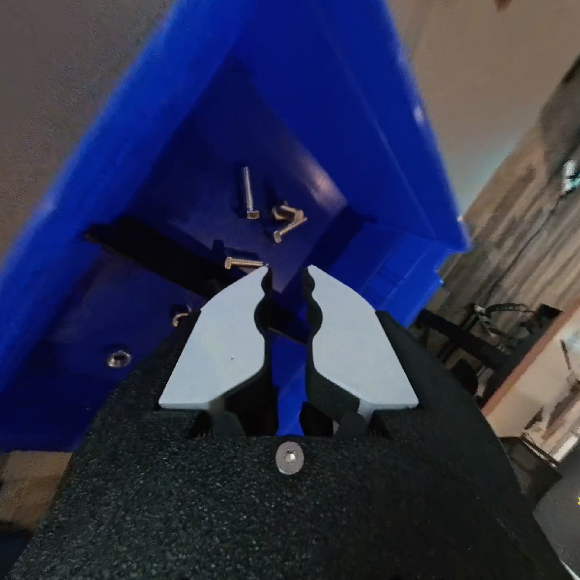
1. When you look at this picture and think about how far things are from the camera, which would you say is nearer, the spot at (115, 362) or the spot at (22, 222)?
The spot at (22, 222)
2. When you look at this picture and think about how far things are from the camera, which would you say is nearer, the spot at (564, 504) or the spot at (516, 263)?
The spot at (516, 263)
3. When you look at this picture and think about how far things are from the camera, which would you say is nearer, the spot at (552, 578) or the spot at (222, 394)?
The spot at (552, 578)
4. is the camera less than 0.8 in away from the spot at (291, 448)
Yes or no?
No
5. I'd like to know the distance between the spot at (222, 394) and the spot at (564, 504).
181 in
